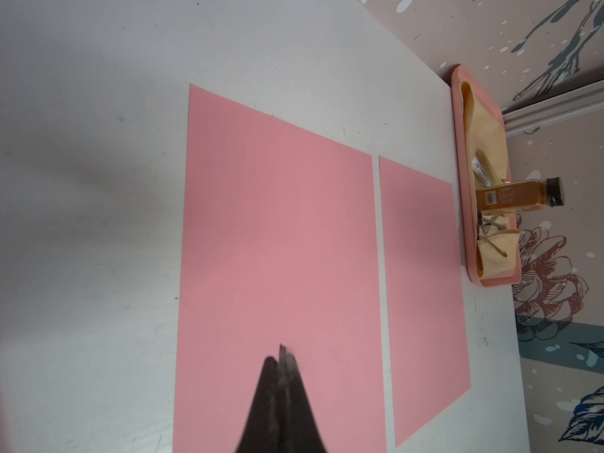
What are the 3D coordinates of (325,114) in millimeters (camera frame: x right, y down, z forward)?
(22, -105, 256)

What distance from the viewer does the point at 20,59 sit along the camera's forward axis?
0.361 feet

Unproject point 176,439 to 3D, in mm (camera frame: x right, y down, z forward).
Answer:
(-73, 115, 144)

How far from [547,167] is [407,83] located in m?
0.466

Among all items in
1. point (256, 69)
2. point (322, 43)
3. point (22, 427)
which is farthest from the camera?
point (322, 43)

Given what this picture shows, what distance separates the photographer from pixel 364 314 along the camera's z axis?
266 millimetres

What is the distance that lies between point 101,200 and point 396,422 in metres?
0.331

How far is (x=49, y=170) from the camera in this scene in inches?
4.51

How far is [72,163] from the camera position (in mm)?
121

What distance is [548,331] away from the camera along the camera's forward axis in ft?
1.993

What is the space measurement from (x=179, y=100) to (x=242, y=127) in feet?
0.154

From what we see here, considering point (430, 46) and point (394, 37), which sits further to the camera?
point (430, 46)

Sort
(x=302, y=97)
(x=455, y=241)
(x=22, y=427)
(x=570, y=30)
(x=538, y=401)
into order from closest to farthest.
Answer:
(x=22, y=427), (x=302, y=97), (x=455, y=241), (x=570, y=30), (x=538, y=401)

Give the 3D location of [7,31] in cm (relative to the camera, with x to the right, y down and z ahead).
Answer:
(-14.3, -8.9, 10.8)

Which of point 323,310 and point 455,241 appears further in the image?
point 455,241

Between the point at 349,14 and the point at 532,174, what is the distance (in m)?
0.591

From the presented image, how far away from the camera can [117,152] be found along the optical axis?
0.134m

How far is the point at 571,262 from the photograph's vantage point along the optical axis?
1.927ft

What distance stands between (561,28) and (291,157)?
55.2 centimetres

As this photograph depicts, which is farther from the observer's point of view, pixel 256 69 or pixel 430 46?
pixel 430 46

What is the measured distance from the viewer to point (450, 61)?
1.580 feet

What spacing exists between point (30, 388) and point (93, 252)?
0.061m

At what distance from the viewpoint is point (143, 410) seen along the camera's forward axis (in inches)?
5.26
